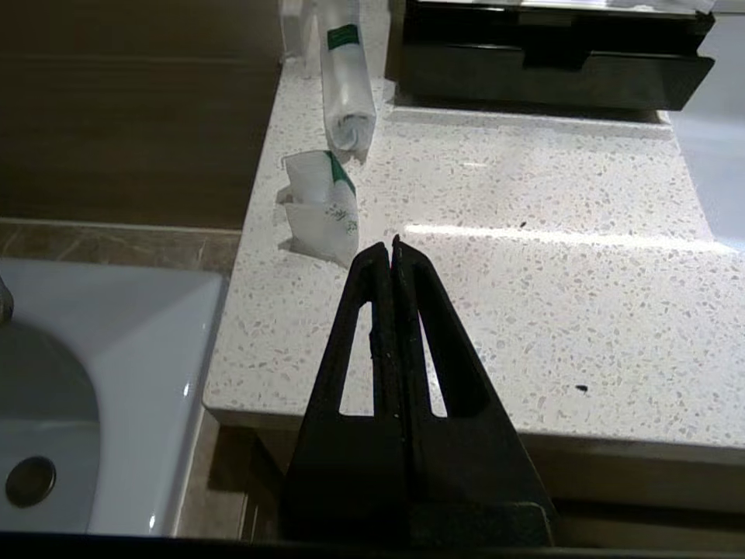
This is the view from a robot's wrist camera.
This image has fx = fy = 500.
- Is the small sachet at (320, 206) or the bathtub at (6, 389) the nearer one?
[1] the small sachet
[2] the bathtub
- [1] the small sachet
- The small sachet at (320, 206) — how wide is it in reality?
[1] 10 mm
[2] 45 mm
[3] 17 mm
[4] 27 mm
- [2] 45 mm
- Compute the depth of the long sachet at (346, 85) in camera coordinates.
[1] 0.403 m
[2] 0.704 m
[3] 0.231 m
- [1] 0.403 m
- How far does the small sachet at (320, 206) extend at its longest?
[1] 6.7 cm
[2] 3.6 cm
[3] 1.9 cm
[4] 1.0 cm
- [1] 6.7 cm
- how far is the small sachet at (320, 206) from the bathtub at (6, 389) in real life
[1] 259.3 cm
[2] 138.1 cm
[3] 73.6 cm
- [3] 73.6 cm
